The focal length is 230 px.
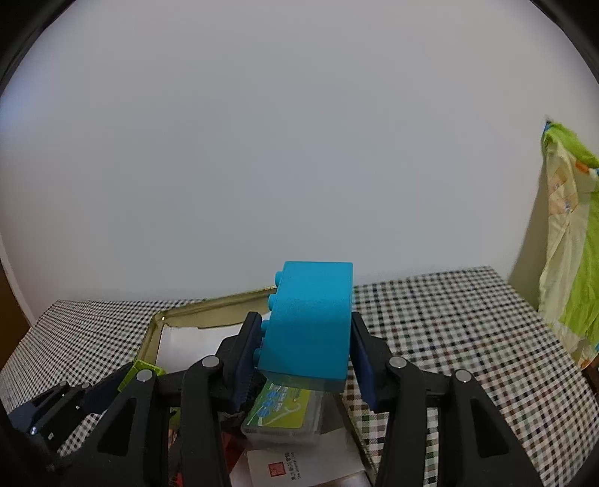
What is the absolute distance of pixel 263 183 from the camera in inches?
10.97

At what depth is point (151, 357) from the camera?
0.704 ft

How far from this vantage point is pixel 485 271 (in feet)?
1.014

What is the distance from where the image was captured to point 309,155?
0.259 m

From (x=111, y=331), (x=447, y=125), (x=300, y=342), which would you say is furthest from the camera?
(x=111, y=331)

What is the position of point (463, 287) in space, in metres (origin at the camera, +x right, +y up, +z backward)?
(0.250, -0.046, -0.289)

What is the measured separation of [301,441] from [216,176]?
29.7cm

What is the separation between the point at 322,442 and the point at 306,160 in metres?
0.282

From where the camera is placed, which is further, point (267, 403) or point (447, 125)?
point (447, 125)

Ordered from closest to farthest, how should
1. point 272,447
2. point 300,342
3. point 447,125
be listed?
point 300,342
point 272,447
point 447,125

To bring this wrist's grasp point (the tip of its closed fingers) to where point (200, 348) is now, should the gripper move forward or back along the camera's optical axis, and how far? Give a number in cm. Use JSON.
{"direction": "forward", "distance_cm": 12.4}

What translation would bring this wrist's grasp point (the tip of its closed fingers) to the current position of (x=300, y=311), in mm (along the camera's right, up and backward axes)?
(-1, 10, 19)

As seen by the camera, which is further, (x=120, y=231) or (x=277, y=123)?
(x=120, y=231)

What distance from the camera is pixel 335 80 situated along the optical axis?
0.208 metres

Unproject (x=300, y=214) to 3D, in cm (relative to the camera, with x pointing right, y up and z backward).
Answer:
(0.0, 5.6, -29.8)

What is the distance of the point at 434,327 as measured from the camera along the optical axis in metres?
0.238

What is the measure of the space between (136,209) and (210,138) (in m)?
0.177

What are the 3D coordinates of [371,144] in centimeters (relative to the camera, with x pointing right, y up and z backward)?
(8.6, 13.7, -24.7)

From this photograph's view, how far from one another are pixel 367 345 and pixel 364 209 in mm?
232

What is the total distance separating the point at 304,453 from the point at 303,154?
29.3 cm

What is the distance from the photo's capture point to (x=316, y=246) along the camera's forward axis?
0.320 m

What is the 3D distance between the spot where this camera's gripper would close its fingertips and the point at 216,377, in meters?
0.066

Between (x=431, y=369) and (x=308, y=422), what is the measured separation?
0.143 m

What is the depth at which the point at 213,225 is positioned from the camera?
311 mm

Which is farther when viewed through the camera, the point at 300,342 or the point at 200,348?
the point at 200,348

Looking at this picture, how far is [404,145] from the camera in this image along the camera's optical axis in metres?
0.244

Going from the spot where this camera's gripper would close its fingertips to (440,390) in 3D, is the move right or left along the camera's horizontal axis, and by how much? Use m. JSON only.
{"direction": "right", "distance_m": 0.050}
